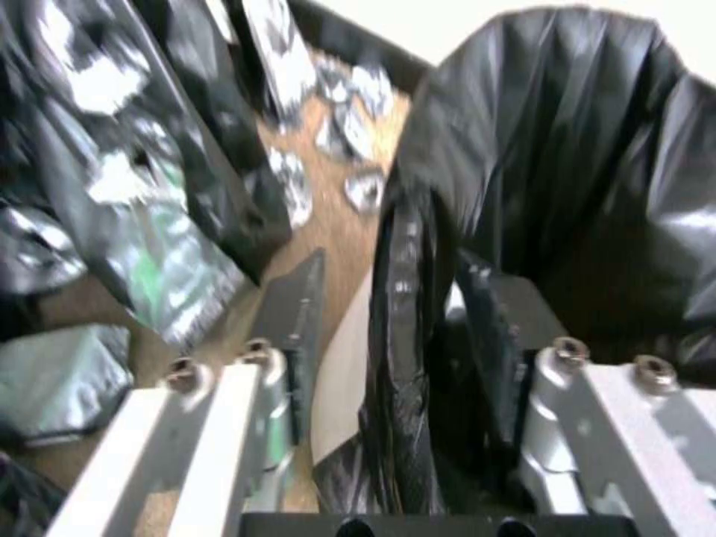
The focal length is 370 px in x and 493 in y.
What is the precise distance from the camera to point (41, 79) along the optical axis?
199 mm

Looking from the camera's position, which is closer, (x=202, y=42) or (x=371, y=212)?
(x=202, y=42)

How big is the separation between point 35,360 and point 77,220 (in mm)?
91

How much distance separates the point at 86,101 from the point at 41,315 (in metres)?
0.155

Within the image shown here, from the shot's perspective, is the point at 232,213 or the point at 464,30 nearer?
the point at 232,213

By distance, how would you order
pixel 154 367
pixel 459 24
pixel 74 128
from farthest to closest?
pixel 459 24 > pixel 154 367 > pixel 74 128

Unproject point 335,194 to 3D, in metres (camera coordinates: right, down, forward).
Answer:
(-0.026, -0.065, 0.429)

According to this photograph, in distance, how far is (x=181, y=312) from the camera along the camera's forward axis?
0.266m

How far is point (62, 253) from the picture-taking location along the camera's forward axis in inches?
11.21

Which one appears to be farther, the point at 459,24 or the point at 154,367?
the point at 459,24

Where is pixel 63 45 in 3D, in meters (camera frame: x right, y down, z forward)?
(-0.163, -0.093, 0.202)

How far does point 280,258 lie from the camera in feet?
1.259

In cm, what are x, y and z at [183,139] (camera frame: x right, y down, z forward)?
(-11.7, -6.5, 24.5)

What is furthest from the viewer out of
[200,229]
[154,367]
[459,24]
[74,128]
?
[459,24]

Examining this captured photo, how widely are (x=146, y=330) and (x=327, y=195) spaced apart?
0.211 m

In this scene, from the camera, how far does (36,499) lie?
0.222 m

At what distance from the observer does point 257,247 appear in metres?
0.302

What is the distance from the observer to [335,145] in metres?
0.446

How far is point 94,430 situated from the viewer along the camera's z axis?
0.946 feet

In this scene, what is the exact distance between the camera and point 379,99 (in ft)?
1.587

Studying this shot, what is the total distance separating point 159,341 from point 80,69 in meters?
0.178

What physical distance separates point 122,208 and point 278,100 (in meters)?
0.196

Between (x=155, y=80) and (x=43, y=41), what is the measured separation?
0.176 feet
